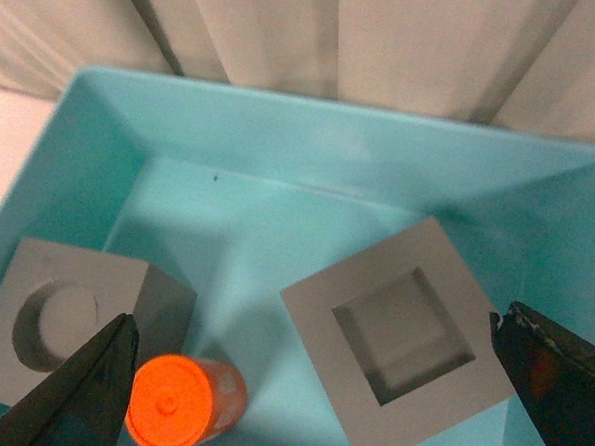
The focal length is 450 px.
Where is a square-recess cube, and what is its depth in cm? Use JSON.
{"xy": [403, 335], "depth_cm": 21.9}
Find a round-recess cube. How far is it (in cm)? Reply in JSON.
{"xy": [60, 323], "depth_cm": 26.3}
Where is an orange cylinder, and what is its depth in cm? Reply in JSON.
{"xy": [173, 403], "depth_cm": 21.5}
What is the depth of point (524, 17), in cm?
17.3
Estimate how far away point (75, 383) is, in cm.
7.6
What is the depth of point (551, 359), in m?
0.083
